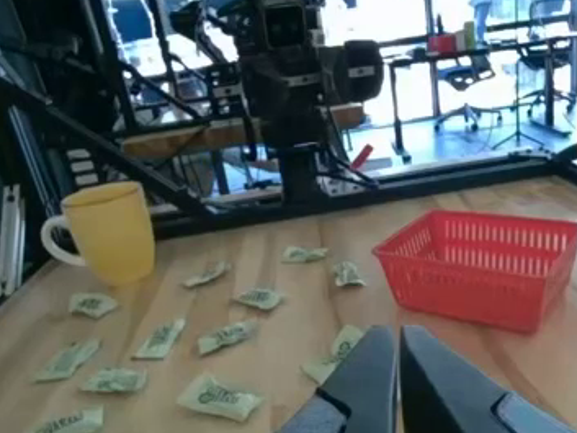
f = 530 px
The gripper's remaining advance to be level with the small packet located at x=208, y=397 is 22.0 cm.
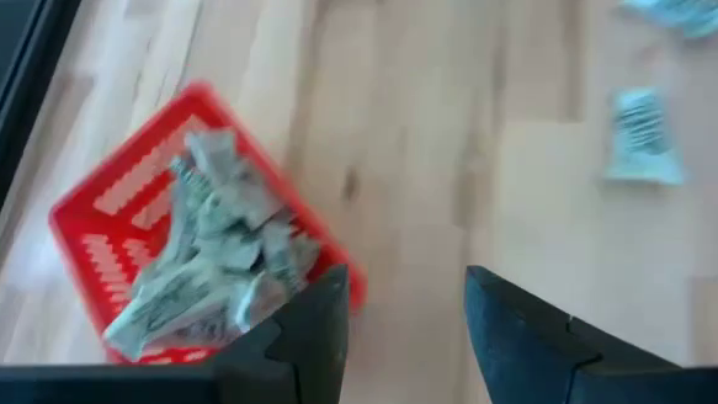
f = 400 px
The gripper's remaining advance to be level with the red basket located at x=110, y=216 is 12.0 cm.
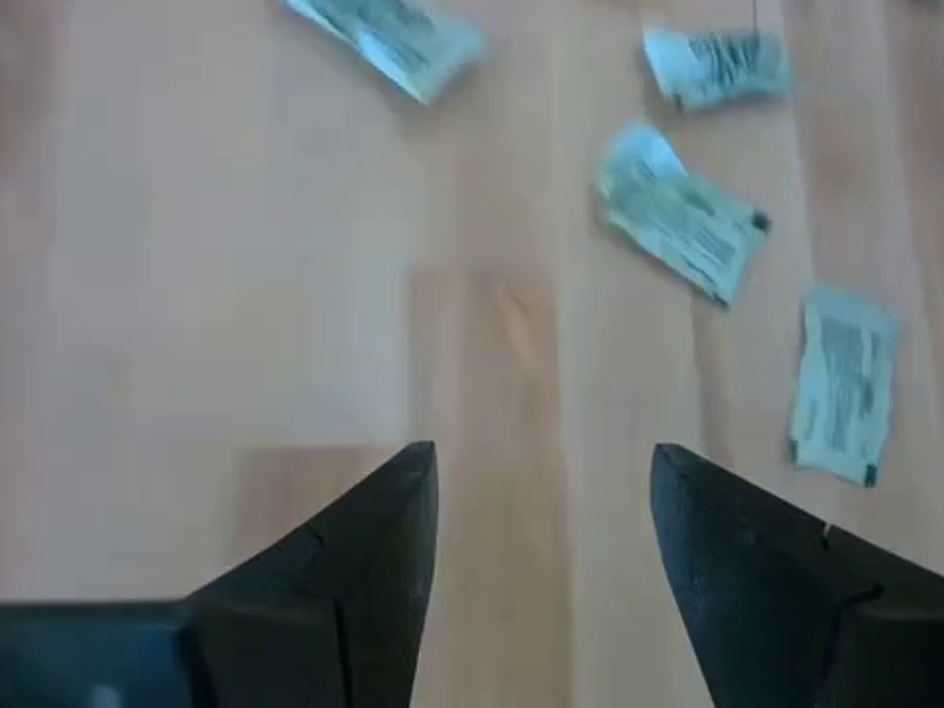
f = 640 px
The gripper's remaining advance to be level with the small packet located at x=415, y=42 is 9.5 cm.
